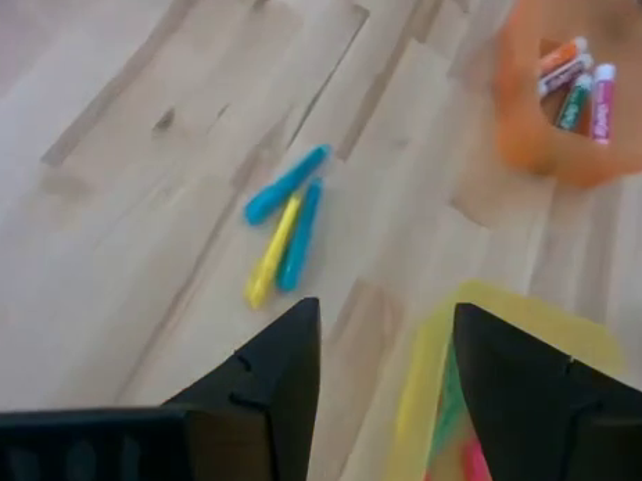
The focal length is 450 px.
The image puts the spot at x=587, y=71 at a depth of 0.437 m.
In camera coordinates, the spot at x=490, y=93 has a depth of 0.407 m.
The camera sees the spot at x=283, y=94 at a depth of 0.354 m.
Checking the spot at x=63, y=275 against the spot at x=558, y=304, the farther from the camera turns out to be the spot at x=558, y=304.
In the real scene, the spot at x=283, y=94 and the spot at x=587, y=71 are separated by 0.317 m, point to point.
